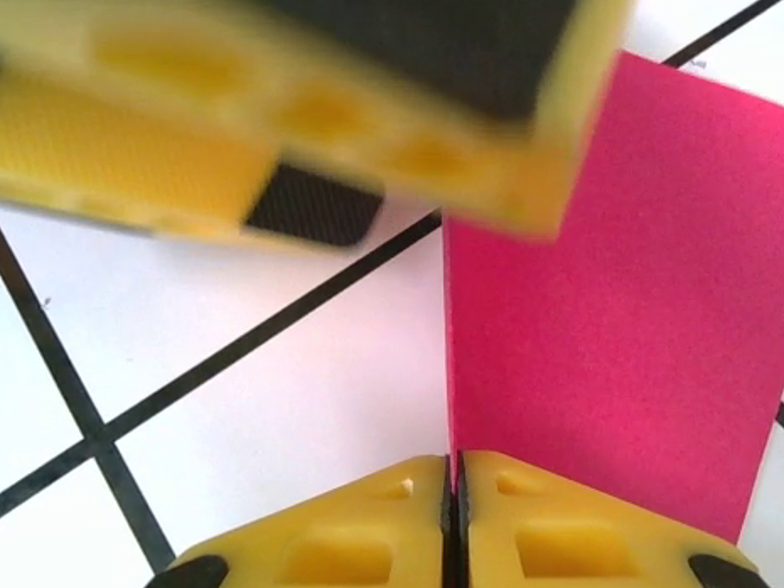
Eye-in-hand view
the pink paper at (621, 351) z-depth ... 5 inches
